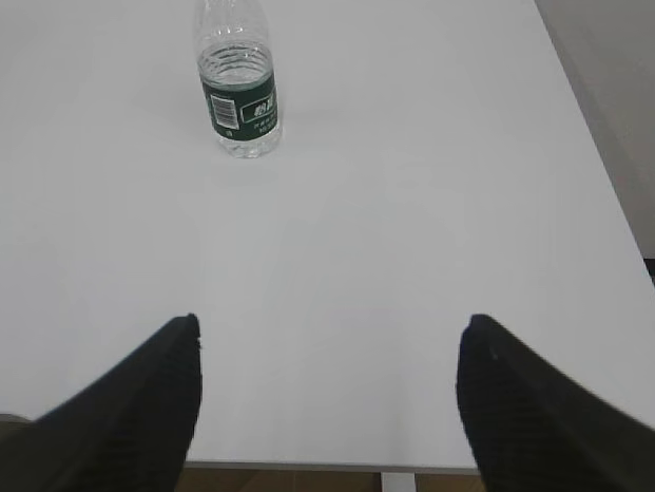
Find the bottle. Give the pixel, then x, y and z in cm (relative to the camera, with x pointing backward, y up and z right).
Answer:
(239, 77), at (-39.0, 12.8, -6.7)

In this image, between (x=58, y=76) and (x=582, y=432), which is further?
(x=58, y=76)

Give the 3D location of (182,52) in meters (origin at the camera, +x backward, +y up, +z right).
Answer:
(-0.536, 0.202, -0.151)

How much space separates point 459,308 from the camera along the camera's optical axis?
36.5 cm

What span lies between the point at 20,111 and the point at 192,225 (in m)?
0.218

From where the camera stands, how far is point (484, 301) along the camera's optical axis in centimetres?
36.9

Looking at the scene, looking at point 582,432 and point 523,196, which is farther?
point 523,196

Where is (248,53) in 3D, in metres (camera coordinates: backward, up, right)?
(-0.386, 0.145, -0.060)

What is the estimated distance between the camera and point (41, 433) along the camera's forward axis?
0.240 ft

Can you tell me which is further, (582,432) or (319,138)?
(319,138)

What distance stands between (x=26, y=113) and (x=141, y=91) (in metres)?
0.103

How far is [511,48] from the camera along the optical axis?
55.6 centimetres

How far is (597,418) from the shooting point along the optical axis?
0.250 ft

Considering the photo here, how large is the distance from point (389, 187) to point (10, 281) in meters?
0.293

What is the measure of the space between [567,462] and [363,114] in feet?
1.460

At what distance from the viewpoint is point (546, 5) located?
0.681 metres

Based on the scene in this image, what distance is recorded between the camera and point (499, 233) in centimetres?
40.5

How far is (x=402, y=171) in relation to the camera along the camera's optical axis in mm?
445
